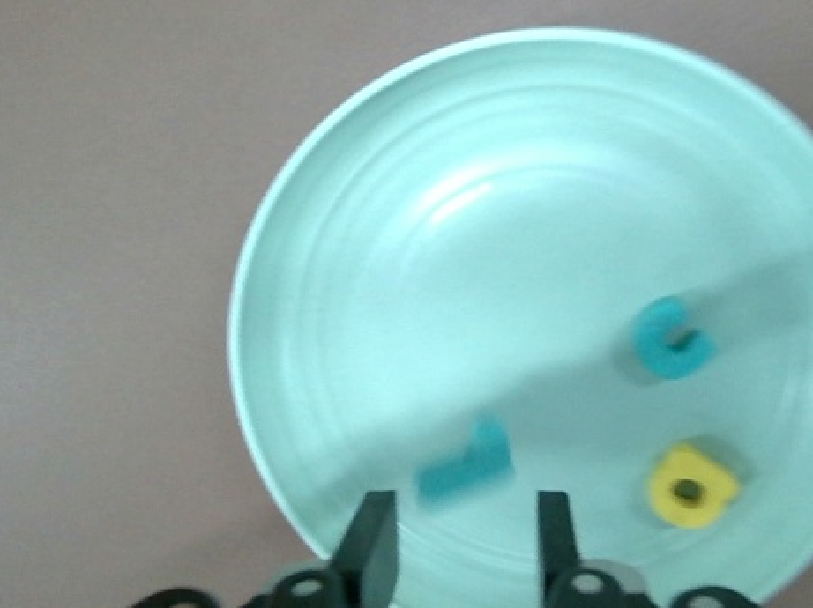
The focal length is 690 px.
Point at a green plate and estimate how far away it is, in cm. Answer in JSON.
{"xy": [468, 231], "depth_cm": 21.7}
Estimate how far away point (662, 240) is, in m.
0.212
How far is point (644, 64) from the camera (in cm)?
18.8
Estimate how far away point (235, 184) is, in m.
0.225
